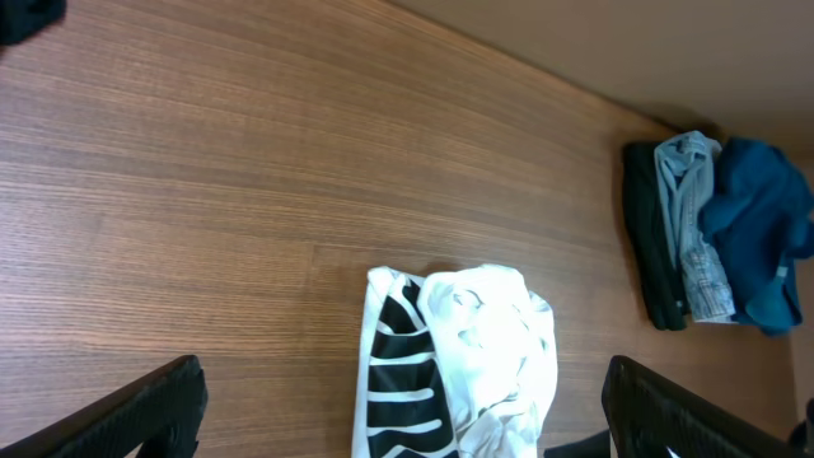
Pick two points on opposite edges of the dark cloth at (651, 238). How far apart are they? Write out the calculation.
True size ~ 27.0 cm
Opposite edges: (634, 143), (667, 328)
Apparent size = sqrt((667 - 634)**2 + (328 - 143)**2) = 188 px
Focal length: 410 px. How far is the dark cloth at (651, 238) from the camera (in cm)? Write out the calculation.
Depth = focal length * true size / apparent size = 410 * 27.0 / 188 = 58.9 cm
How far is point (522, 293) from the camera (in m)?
0.41
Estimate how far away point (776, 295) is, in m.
0.56
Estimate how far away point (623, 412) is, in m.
0.09
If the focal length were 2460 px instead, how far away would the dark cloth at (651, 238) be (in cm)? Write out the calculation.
Depth = focal length * true size / apparent size = 2460 * 27.0 / 188 = 353.3 cm
